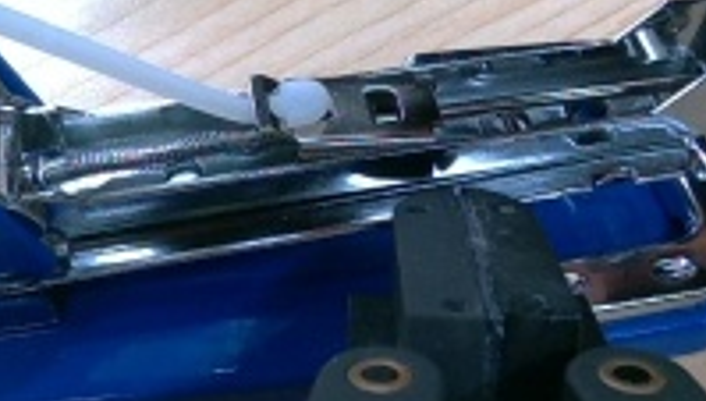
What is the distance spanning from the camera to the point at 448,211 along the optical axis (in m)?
0.089

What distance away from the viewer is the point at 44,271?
0.324ft

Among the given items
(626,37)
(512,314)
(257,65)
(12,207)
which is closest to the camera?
(512,314)

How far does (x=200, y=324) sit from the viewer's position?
10.7cm

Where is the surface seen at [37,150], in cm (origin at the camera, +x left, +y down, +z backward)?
(4.0, -0.6, -9.9)

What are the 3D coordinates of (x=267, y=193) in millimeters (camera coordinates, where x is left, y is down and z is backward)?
(11, -1, -102)

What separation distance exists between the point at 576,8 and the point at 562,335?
0.394 ft

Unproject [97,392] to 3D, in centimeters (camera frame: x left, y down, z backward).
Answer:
(3.4, 2.5, -10.1)

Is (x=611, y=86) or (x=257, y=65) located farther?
(x=257, y=65)

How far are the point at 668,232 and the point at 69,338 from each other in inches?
3.57

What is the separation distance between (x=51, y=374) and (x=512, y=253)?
63 millimetres

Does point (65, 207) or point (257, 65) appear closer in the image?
point (65, 207)

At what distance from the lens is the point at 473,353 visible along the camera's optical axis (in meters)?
0.070

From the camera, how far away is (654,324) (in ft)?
0.365

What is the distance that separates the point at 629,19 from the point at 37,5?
0.415 feet

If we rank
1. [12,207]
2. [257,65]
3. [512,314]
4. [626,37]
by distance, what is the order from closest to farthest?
[512,314] → [12,207] → [626,37] → [257,65]

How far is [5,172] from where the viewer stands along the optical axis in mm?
95

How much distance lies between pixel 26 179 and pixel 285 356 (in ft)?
0.132

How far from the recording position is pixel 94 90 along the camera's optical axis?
0.147 meters

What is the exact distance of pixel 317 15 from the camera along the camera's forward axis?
0.165m

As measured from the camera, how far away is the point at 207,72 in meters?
0.153
